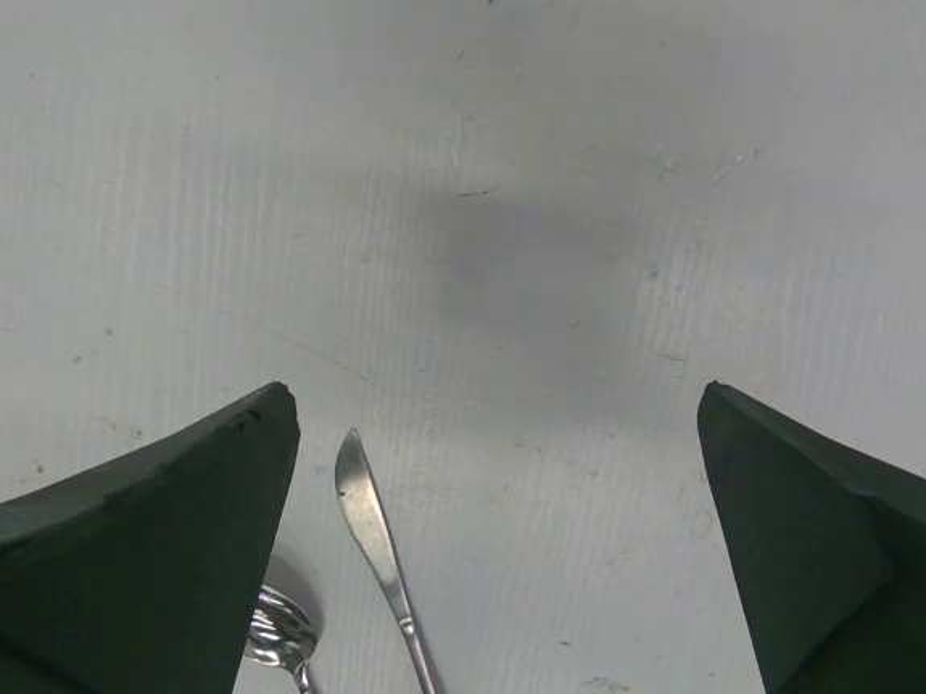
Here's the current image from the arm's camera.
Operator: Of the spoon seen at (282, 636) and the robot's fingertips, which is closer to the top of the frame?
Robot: The robot's fingertips are nearer the top of the frame than the spoon seen at (282, 636).
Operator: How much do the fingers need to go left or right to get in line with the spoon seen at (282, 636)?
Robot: About 7.8 cm to the left, I think.
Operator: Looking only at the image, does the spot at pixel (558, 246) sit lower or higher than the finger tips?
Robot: The spot at pixel (558, 246) is higher in the image.
